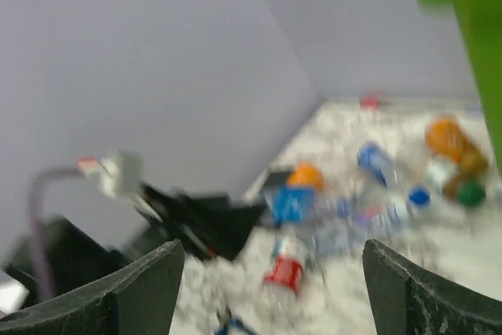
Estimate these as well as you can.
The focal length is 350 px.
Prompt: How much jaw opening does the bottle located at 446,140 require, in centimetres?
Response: 4.6 centimetres

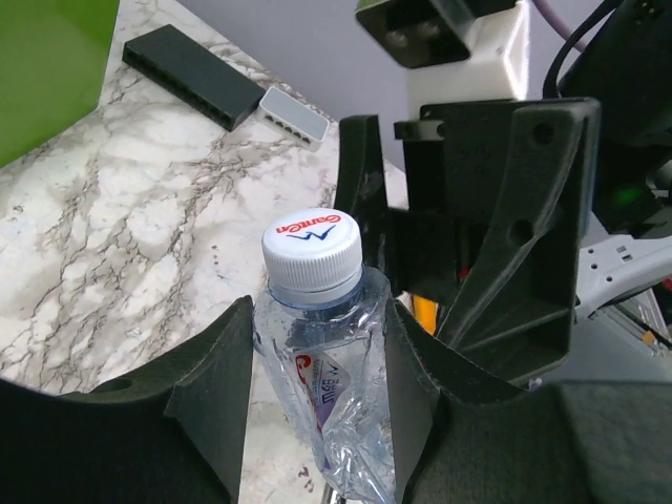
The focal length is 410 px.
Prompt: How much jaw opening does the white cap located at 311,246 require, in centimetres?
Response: 3.0 centimetres

